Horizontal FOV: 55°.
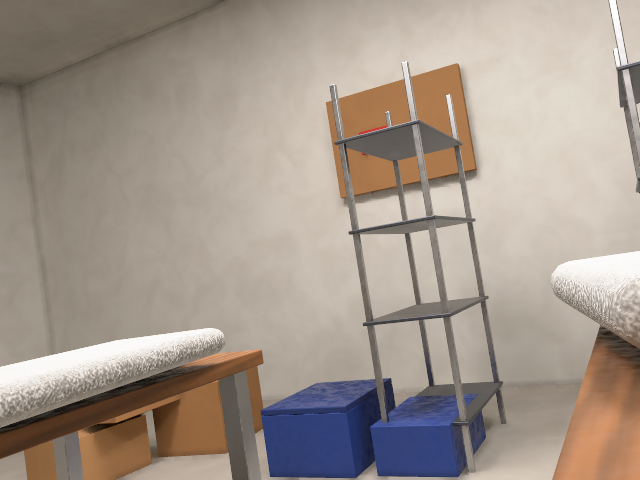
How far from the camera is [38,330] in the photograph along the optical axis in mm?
6494

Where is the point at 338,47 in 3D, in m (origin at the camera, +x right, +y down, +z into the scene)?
(0.152, -1.583, 5.004)

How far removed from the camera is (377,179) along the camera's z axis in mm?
4779

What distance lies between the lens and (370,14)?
191.84 inches

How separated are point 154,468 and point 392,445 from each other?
161.7 centimetres

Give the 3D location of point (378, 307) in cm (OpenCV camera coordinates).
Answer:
(46.9, 54.1, 487.6)

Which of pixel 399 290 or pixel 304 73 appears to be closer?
pixel 399 290

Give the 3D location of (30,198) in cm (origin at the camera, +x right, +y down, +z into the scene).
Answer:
(-317.4, -45.5, 667.4)

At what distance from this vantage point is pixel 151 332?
5.958 meters

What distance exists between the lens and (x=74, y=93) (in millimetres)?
6393

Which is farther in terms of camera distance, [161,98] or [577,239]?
[161,98]

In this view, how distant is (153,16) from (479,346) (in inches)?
160.99

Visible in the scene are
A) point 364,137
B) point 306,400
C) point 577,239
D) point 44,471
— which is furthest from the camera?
point 577,239

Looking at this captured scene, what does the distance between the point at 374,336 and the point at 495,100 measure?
230.2cm

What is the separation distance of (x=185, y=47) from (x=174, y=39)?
16.1 cm

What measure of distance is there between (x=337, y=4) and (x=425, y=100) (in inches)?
46.10

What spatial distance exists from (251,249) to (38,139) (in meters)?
3.003

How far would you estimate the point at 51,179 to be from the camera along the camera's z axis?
21.551 ft

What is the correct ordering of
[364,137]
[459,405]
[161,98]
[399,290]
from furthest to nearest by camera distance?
[161,98] > [399,290] > [364,137] > [459,405]

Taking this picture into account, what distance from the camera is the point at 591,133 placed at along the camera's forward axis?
4.153 meters

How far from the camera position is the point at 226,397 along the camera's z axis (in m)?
1.999

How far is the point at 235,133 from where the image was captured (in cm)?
547.8

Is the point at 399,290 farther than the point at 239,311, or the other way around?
the point at 239,311
